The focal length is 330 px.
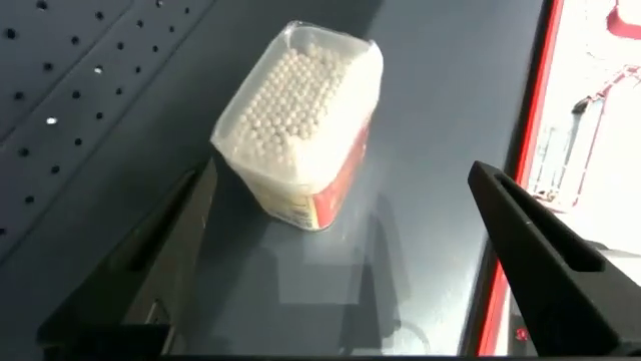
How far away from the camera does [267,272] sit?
0.214 meters

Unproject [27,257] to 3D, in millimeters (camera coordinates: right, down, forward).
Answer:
(-211, 51, 242)

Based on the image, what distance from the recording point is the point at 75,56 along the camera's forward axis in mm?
237

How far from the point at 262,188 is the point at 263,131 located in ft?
0.091

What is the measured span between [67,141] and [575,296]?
0.308 metres

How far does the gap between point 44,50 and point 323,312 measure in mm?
249

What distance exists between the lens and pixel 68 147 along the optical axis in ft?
0.825

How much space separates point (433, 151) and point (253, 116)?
5.45 inches

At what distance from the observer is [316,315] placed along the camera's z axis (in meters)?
0.198

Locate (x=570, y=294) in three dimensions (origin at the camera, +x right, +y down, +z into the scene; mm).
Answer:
(58, 25, 76)

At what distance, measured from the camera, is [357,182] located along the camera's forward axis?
0.756 ft

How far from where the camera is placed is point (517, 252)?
0.097m

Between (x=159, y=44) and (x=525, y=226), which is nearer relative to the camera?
(x=525, y=226)

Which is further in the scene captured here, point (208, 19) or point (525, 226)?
point (208, 19)

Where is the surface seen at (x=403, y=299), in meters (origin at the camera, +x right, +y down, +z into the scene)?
(0.051, 0.068, 0.200)

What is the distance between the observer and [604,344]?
0.221 ft

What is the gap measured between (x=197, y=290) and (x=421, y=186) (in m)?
0.164

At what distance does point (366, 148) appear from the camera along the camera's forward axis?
0.777ft

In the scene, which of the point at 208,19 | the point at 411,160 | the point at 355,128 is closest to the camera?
the point at 355,128

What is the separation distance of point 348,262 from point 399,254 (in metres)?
0.033

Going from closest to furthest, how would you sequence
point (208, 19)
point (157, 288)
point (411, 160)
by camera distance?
point (157, 288), point (411, 160), point (208, 19)

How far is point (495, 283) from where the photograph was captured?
205mm

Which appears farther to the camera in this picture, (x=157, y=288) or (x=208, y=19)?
(x=208, y=19)
